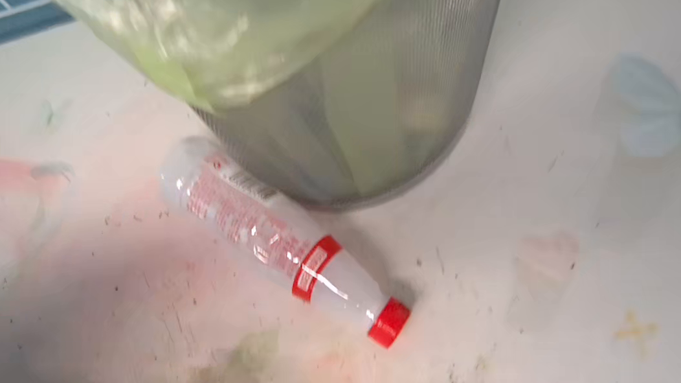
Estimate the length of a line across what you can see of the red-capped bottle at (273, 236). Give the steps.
Real size ≈ 20.2 cm
Edge pixels: (168, 154), (399, 333)
Size in pixels = √((399 - 168)² + (333 - 154)²) = 292 px
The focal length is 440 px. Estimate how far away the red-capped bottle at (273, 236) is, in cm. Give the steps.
Depth = focal length · real size / size in pixels = 440 · 20.2 / 292 = 30.4 cm
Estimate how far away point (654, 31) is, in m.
0.342
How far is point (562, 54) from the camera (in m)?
0.352
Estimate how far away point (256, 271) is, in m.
0.347
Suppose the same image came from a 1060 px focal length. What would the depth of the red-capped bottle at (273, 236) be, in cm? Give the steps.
Depth = focal length · real size / size in pixels = 1060 · 20.2 / 292 = 73.3 cm
